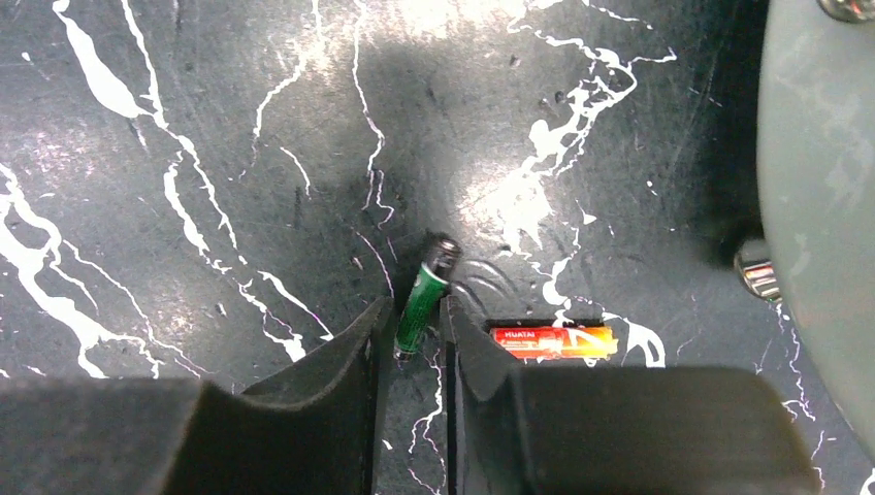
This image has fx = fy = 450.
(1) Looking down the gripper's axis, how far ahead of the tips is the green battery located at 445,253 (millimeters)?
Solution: 11 mm.
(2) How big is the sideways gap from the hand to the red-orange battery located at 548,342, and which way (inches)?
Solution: 1.8 in to the right, approximately.
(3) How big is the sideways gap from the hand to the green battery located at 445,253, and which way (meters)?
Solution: 0.010 m to the right, more or less.
